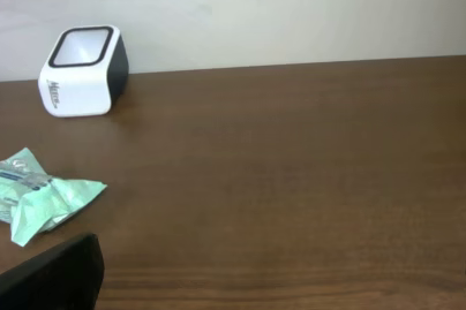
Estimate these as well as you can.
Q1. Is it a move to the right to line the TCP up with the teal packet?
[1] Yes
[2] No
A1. [2]

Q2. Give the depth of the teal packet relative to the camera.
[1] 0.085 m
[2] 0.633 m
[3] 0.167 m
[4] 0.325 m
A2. [4]

